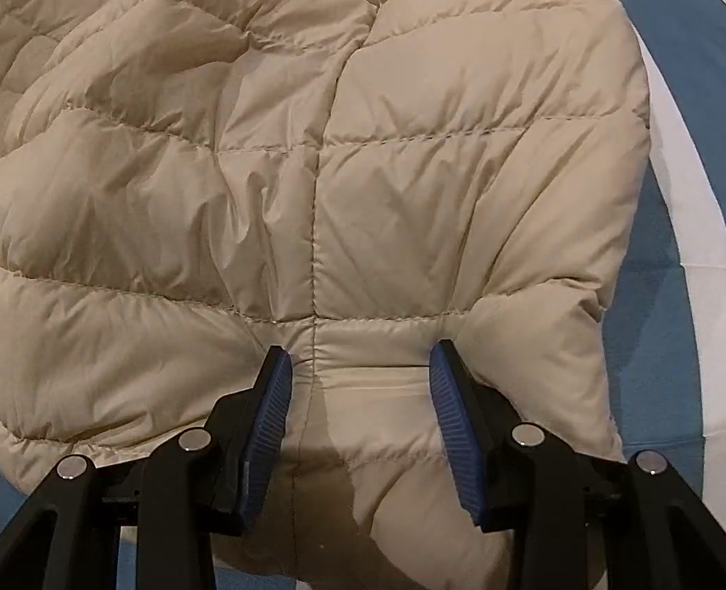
### Determine the distance from the beige quilted puffer jacket at [292, 134] to the spot at pixel [722, 178]. (Unit: m) Leave out the unit.
0.188

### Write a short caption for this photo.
A gripper reaches over a puffy beige quilted item on blue and white fabric.

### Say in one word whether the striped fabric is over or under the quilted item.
Under

### How far is the spot at pixel [198, 244] from me, looking through this camera (m)? Leave out the unit.
0.121

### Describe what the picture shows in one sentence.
Two black gripper fingers with blue ridged pads are held open over a beige, quilted, padded item lying on blue and white striped fabric.

### Is the distance from the camera to the spot at pixel [448, 154] greater than the distance to the spot at pixel [722, 178]?
no

